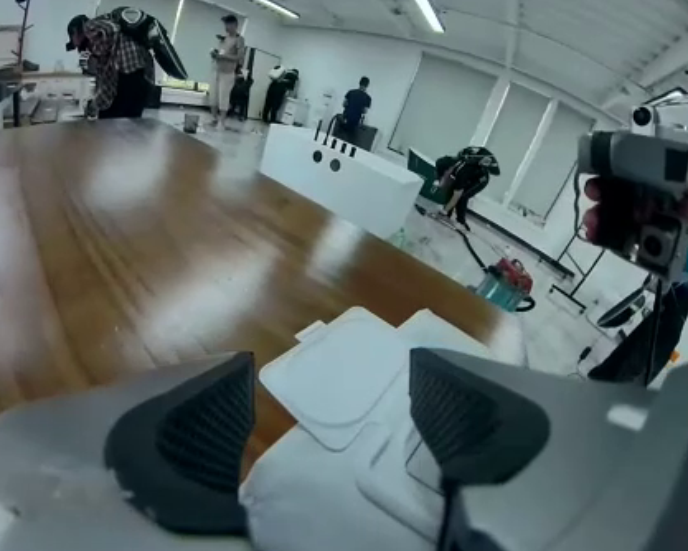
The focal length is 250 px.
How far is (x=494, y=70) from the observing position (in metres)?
3.044

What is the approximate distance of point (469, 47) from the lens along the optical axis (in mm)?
2905

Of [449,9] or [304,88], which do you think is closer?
[449,9]

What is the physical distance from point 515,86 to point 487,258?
10.451 feet

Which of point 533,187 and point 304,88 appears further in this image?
point 304,88

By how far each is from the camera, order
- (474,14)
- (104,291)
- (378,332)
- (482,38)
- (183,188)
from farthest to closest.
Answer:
1. (482,38)
2. (474,14)
3. (183,188)
4. (378,332)
5. (104,291)

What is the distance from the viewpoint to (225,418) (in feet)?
0.239

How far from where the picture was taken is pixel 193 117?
2769 mm

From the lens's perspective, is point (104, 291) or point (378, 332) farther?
point (378, 332)

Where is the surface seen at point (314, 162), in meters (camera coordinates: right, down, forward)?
(-0.257, -0.995, 2.036)

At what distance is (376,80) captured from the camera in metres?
3.967

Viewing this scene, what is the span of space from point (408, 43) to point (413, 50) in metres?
0.174

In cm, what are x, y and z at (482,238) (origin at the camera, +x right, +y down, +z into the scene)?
(196.5, -46.8, 329.5)

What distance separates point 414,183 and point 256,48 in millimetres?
5463

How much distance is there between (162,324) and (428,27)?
5189mm

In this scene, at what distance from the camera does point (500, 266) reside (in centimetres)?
154.6

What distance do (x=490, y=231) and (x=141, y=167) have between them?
14.377 feet

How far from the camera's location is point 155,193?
0.867ft

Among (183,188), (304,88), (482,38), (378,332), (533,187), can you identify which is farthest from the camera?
(304,88)

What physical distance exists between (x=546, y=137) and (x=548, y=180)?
72.4cm

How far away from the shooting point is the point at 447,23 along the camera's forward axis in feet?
8.267

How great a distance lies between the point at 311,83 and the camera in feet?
15.028

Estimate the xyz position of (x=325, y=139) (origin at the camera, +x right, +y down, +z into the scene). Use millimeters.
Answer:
(-147, -1169, 1934)
